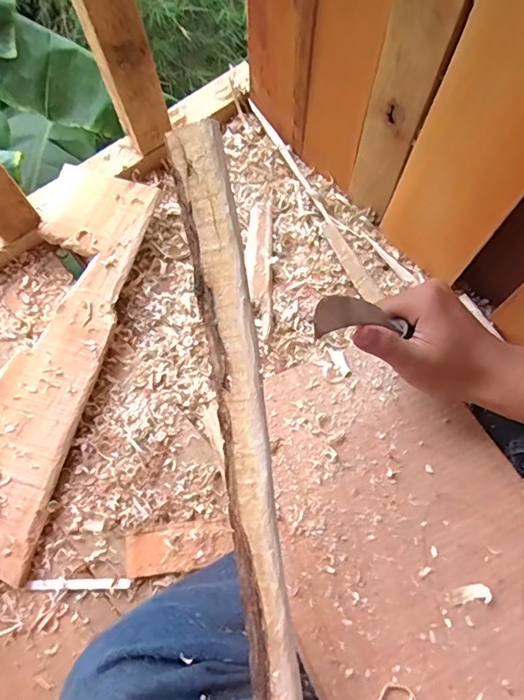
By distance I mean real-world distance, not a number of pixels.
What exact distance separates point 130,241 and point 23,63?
1.120 metres

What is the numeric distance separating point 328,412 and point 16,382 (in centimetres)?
36.5

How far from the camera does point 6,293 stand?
61.9cm

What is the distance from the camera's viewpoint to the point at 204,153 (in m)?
0.262

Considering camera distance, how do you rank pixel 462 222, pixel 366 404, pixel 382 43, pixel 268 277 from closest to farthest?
1. pixel 366 404
2. pixel 382 43
3. pixel 462 222
4. pixel 268 277

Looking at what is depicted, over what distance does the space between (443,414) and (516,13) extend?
0.287 metres

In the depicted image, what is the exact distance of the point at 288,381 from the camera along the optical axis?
1.325 ft

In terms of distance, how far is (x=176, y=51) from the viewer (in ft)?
8.322

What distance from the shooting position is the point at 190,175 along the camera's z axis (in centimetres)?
26.6

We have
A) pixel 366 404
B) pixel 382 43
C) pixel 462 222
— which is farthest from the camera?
pixel 462 222

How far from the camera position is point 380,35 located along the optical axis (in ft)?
1.460

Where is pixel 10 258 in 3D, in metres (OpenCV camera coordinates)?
(-0.309, -0.113, 0.614)

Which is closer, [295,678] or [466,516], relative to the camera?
[295,678]

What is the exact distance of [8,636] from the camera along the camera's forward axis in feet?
1.648

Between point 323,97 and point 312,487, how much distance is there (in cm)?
42.6

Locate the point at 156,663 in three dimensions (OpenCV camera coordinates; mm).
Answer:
(-61, 182, 290)

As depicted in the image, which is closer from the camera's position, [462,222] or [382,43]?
[382,43]

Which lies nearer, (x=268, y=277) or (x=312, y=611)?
(x=312, y=611)

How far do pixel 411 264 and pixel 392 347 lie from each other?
12.91 inches

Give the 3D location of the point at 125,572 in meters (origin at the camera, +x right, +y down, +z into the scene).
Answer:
(-0.142, 0.231, 0.518)

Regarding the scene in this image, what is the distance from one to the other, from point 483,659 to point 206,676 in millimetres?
168

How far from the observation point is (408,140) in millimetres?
503

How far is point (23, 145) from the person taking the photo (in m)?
1.942
